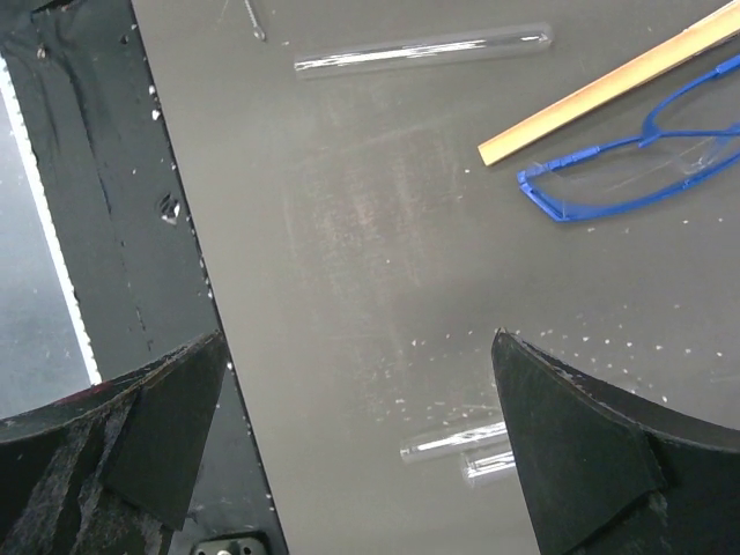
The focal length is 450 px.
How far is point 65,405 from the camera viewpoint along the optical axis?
0.283ft

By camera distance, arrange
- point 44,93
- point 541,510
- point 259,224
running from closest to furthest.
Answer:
point 541,510, point 259,224, point 44,93

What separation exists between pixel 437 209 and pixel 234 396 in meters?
0.197

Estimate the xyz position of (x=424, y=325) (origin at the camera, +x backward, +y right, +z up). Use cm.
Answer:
(-29.0, 3.5, -2.8)

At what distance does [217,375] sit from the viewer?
0.142m

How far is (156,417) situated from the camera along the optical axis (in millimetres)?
99

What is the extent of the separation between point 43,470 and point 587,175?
270 mm

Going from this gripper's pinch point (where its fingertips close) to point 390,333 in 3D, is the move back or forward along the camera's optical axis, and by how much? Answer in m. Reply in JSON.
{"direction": "forward", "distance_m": 0.148}

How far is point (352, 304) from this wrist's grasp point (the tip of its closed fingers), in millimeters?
152

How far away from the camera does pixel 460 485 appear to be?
0.299 metres

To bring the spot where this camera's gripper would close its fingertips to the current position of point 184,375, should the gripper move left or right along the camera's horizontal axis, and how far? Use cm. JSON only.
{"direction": "left", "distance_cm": 4.3}

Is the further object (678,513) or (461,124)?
(461,124)

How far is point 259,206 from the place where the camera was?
30.7 centimetres

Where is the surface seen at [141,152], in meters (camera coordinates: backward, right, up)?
(-0.323, -0.164, 0.093)

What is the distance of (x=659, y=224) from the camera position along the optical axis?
0.249 metres

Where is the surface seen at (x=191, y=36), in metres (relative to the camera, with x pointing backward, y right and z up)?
(-0.303, -0.121, 0.165)

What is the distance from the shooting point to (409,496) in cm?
30.9

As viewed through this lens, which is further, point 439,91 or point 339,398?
point 339,398

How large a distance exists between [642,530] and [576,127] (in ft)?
0.762

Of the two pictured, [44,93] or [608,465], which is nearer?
[608,465]

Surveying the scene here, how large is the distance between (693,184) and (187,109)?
0.315 meters

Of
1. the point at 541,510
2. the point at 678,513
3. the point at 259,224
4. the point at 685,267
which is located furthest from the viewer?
the point at 259,224

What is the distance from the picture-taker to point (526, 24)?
252 mm

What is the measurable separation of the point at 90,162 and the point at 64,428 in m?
0.324

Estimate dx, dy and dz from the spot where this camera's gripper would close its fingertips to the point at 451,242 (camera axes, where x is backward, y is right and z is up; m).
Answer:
(-0.130, 0.054, 0.044)

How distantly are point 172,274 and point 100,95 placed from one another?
140 millimetres

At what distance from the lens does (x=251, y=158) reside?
0.304 meters
